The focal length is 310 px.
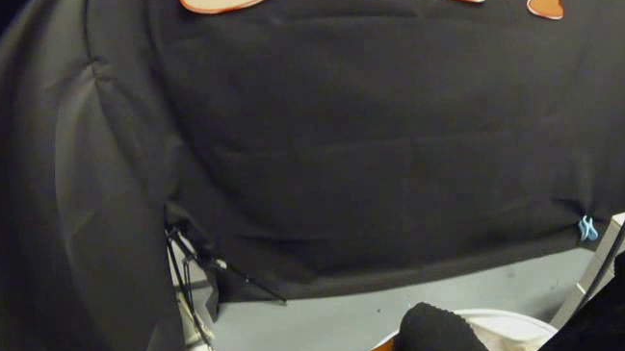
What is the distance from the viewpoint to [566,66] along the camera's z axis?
637 mm

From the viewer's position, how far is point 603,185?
85.0cm

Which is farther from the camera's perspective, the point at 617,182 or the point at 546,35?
the point at 617,182

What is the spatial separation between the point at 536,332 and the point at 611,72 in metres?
0.98

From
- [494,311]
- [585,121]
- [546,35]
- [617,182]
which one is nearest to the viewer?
[494,311]

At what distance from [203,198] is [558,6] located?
1.23 m

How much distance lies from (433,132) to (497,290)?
73.1 centimetres

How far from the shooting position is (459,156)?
812mm

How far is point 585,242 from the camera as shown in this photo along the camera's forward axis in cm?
95.2

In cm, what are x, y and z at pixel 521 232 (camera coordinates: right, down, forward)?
(79.9, 24.5, 97.2)

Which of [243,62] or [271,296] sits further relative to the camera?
[271,296]

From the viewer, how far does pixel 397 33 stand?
2.164ft

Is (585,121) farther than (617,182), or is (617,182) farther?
(617,182)

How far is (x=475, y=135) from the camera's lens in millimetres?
775

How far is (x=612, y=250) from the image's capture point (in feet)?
1.30

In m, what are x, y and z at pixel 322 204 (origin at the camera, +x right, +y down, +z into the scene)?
(0.027, 0.096, 0.911)

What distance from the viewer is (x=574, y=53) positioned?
0.61m

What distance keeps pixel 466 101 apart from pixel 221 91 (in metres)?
0.65

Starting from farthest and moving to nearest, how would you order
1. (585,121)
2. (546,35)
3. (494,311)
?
(585,121) > (546,35) > (494,311)

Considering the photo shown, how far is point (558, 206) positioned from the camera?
2.968 feet

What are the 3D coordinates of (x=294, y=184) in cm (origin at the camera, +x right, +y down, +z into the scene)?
(-5.3, 2.7, 88.3)

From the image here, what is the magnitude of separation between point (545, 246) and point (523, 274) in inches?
7.52

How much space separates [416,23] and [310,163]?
19.69 inches
